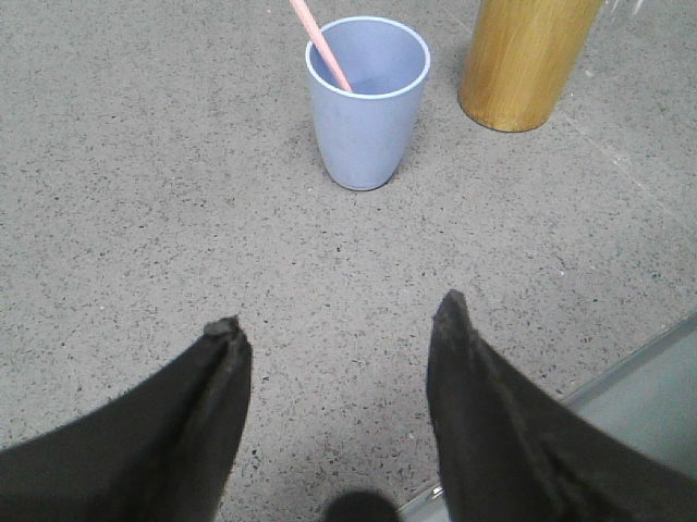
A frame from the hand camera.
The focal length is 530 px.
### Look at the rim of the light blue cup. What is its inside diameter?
roughly 2.8 inches

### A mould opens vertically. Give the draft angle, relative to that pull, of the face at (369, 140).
roughly 8°

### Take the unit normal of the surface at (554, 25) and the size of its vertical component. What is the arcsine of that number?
roughly 1°

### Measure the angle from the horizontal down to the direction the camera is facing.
roughly 58°

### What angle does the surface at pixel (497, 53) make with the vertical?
roughly 1°

